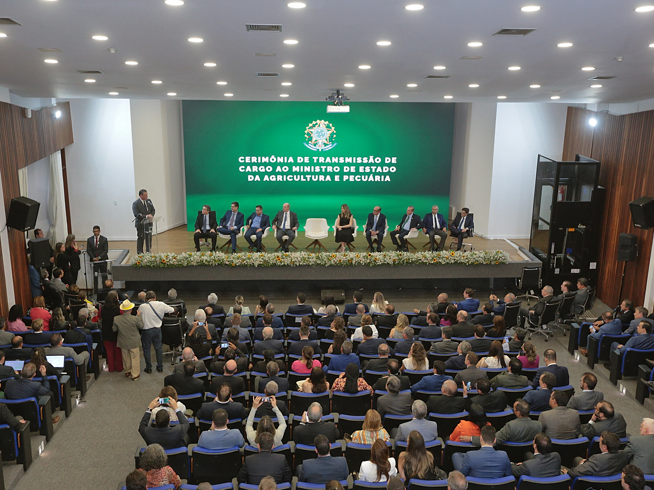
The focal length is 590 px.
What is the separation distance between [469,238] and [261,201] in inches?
232

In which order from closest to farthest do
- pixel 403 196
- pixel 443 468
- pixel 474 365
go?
pixel 443 468 < pixel 474 365 < pixel 403 196

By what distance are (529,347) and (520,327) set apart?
6.12 feet

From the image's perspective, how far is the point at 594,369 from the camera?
8.79 meters

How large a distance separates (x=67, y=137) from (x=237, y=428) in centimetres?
1069

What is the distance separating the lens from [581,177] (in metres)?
12.1

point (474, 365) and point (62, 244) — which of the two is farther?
point (62, 244)

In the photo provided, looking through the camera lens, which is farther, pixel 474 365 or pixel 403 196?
pixel 403 196

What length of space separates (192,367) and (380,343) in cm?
225

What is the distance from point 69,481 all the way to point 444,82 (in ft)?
21.9

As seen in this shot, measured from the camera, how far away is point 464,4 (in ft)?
12.9

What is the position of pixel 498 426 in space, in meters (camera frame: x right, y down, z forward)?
(1.66, 1.77, 5.72)

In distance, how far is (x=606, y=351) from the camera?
8.67 meters

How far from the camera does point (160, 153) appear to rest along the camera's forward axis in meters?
15.0

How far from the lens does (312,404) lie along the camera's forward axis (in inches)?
207

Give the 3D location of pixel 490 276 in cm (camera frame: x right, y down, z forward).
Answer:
(335, 66, 1211)

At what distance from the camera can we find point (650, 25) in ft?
14.6

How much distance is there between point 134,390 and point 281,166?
967cm

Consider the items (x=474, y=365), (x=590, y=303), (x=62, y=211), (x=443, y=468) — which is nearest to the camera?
(x=443, y=468)

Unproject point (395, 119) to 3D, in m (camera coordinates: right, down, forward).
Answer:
(1.90, -3.52, 16.51)

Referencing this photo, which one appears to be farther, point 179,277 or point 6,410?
point 179,277

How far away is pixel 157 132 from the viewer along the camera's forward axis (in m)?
14.9

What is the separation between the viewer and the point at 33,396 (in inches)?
251
